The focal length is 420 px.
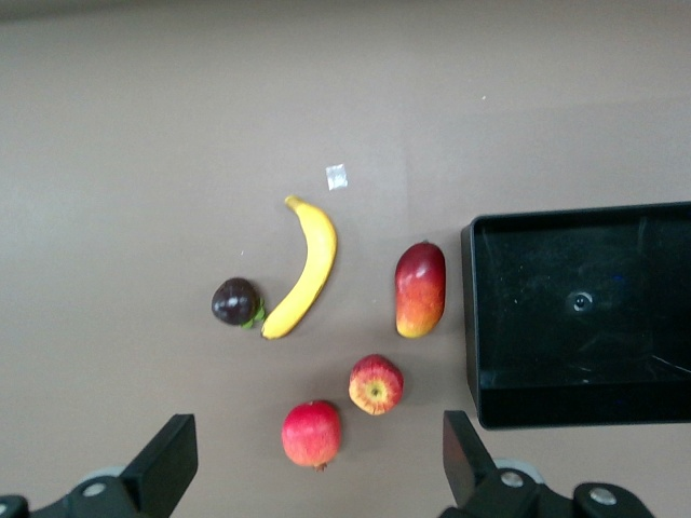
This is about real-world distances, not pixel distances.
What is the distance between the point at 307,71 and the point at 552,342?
48.2 centimetres

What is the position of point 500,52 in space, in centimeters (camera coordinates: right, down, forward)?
(19.4, -27.0, 53.1)

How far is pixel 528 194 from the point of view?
541mm

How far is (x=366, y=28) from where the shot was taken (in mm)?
539

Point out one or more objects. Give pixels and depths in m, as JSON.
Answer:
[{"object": "small white scrap", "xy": [337, 177], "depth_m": 0.555}, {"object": "pomegranate", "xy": [313, 434], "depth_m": 0.514}, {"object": "apple", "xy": [376, 384], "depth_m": 0.511}]

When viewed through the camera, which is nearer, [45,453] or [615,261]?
[615,261]

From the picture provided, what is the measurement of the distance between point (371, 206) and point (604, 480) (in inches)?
19.06

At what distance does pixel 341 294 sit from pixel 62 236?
401 mm

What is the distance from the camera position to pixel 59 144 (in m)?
0.57

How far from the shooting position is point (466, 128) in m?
0.54

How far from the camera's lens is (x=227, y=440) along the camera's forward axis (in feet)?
1.93

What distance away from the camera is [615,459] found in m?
0.56

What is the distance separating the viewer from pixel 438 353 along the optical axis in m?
0.56

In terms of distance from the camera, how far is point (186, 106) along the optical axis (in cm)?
56.0

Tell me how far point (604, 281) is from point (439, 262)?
0.23 m

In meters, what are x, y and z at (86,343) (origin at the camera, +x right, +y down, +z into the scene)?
(-0.372, 0.114, 0.590)

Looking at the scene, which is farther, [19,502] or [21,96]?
[21,96]

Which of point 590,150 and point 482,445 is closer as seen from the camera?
point 482,445
